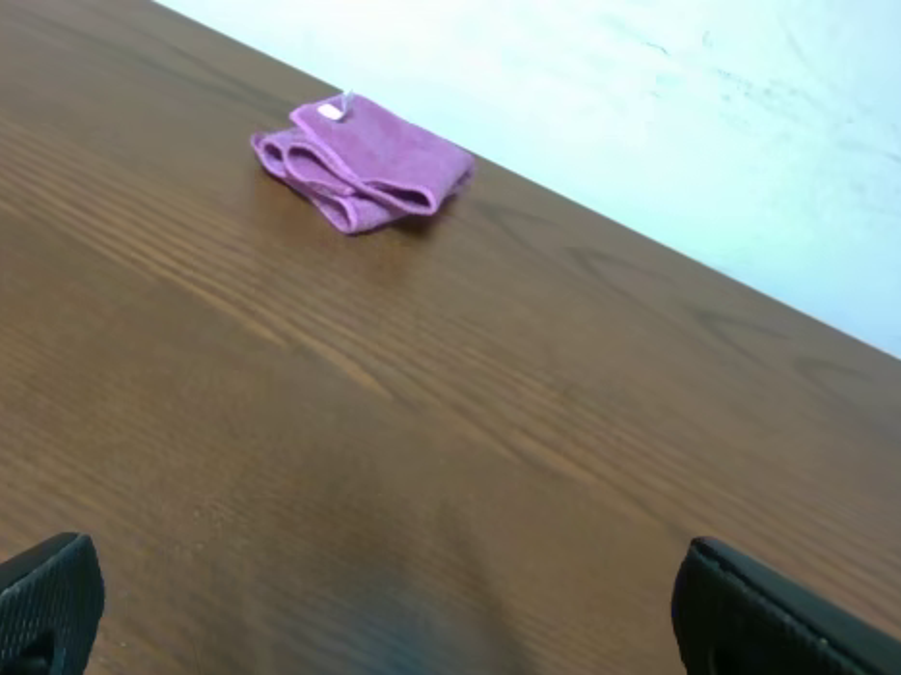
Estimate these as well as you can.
How far is the purple cloth at (375, 170) from the end of the gripper fingers?
1: 27.2 in
2: 14.4 in
3: 7.7 in
4: 4.1 in
2
